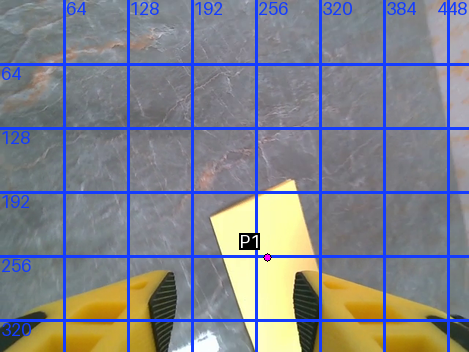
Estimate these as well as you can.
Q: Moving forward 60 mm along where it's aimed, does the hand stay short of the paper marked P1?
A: Yes.
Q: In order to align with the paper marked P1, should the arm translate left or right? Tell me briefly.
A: From what I can see, right.
